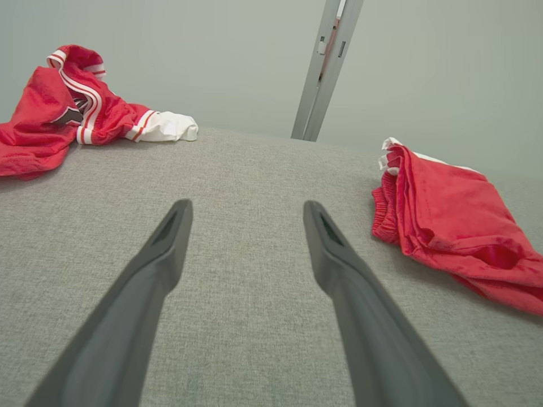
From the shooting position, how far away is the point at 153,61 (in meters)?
0.625

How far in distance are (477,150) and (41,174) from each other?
103.5 centimetres

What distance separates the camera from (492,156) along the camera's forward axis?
87.3cm

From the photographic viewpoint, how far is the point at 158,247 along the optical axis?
7.8 centimetres

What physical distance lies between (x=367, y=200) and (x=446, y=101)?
607mm

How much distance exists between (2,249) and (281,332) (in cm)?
21.7

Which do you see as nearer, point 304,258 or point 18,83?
point 304,258

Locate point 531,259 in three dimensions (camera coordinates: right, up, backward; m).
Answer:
(0.209, -0.045, -0.240)

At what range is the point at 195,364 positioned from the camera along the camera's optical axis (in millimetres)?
164

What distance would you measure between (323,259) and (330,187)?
26.6cm

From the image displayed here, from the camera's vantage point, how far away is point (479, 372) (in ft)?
0.673

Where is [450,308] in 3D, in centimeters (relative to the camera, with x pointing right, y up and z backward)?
(14.3, -8.4, -23.9)

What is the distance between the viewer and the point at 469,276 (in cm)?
23.6

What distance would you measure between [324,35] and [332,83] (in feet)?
0.372

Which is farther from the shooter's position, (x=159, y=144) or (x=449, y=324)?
(x=159, y=144)

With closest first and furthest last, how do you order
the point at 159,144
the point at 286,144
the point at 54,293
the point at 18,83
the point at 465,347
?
the point at 54,293, the point at 465,347, the point at 159,144, the point at 286,144, the point at 18,83

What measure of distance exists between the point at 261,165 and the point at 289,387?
242 mm

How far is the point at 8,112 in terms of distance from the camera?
2.134ft

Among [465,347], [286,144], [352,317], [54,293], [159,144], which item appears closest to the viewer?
[352,317]

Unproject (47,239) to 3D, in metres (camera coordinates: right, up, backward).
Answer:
(-0.178, -0.029, -0.199)

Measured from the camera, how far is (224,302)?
196mm

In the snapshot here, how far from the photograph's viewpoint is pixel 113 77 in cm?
63.4
